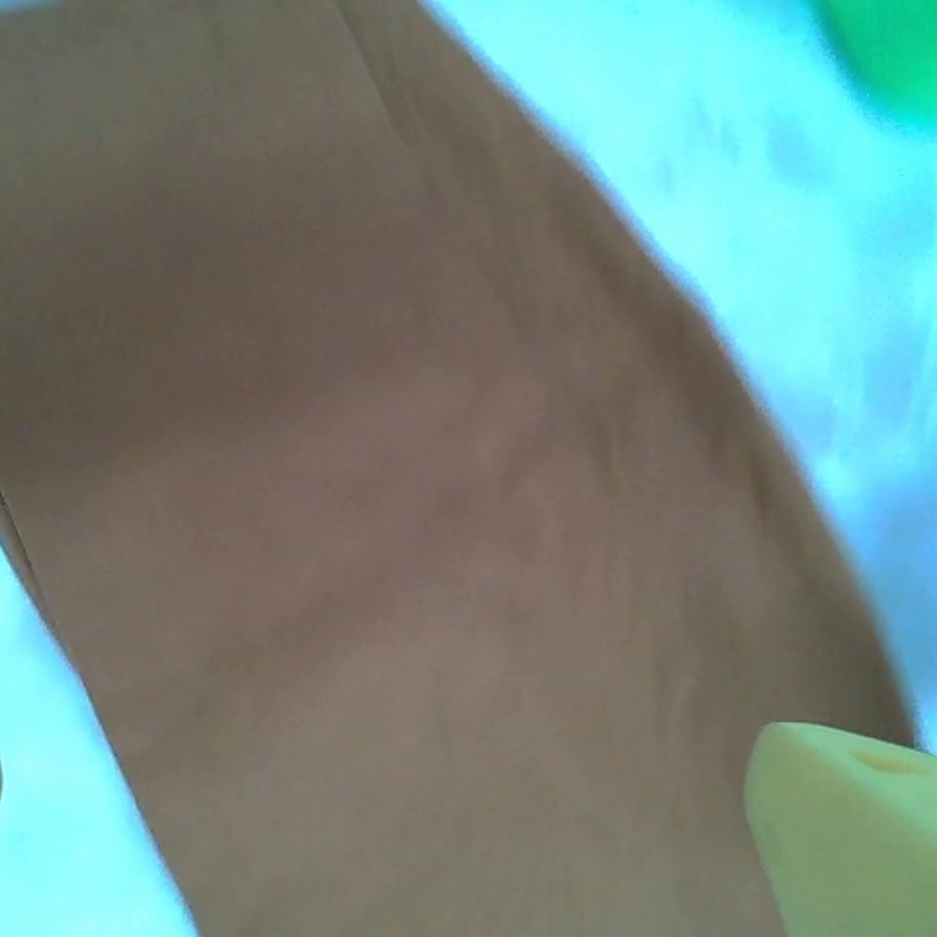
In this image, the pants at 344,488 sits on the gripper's left.
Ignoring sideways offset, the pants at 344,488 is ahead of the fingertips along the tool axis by 189 mm.
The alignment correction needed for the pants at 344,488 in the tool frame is 12 mm left and 60 mm down.
